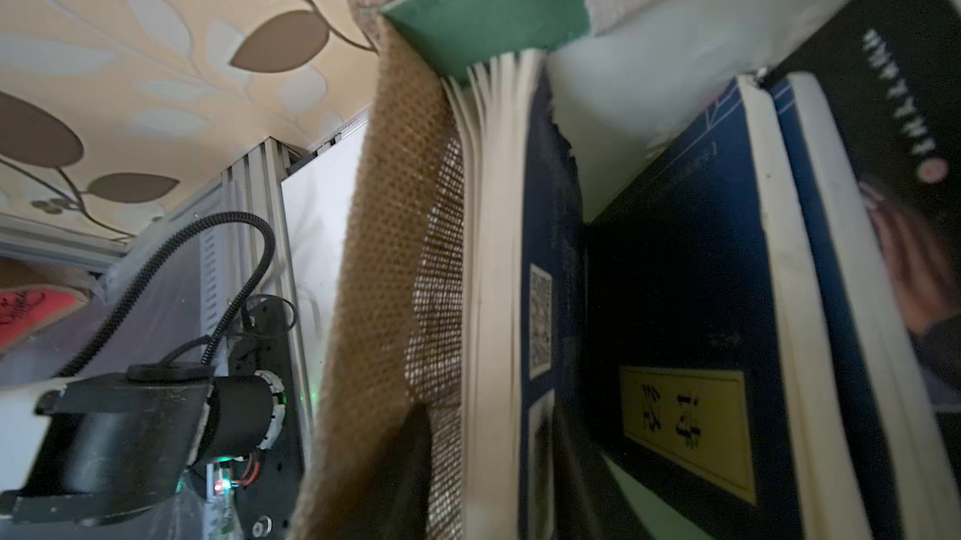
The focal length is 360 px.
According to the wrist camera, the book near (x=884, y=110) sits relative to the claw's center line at 68 mm up.
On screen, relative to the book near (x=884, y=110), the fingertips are lower.
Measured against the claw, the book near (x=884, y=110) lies right.
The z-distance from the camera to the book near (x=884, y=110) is 101 mm.
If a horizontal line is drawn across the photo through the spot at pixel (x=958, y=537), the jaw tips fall above it.
